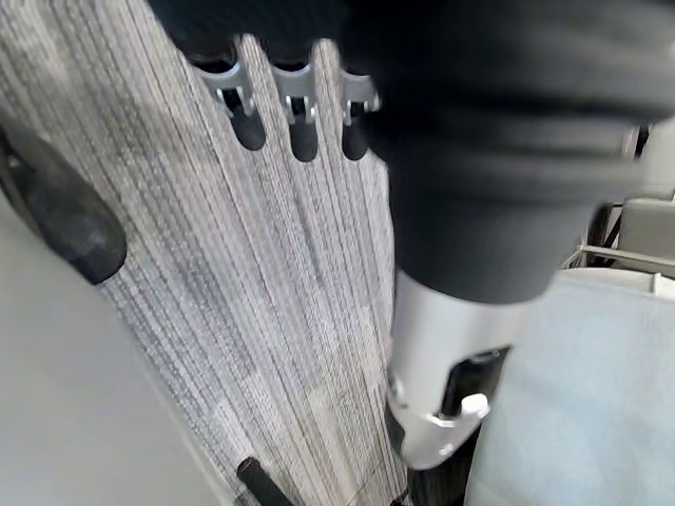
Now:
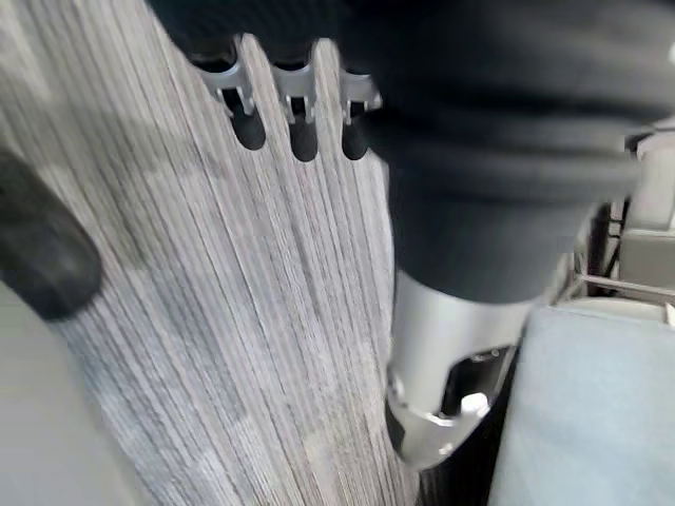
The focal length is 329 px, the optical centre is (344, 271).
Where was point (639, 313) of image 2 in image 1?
[627, 283]
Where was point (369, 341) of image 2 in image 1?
[368, 305]
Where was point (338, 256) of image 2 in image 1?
[338, 227]
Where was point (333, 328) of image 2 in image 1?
[334, 295]
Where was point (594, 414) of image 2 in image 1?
[575, 376]
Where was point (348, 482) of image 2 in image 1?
[348, 431]
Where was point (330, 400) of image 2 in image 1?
[332, 359]
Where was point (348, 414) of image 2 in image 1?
[348, 372]
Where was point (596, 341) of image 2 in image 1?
[583, 309]
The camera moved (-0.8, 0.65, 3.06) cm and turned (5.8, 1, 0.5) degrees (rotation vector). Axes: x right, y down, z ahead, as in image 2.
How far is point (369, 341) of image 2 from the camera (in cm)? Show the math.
In image 1: (368, 305)
Lens distortion: small
With the camera's turn undone = (368, 305) rotated by (-5.8, -1, -0.5) degrees = (363, 339)
Shift in x = 363 − 369 = -6 px, too small to triangulate
Depth by eye ≈ 54.0 cm
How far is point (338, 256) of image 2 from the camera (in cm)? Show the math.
In image 1: (338, 227)
Lens distortion: small
With the camera's turn undone = (338, 227) rotated by (-5.8, -1, -0.5) degrees = (332, 261)
Shift in x = 332 − 338 = -6 px, too small to triangulate
Depth by eye ≈ 45.9 cm
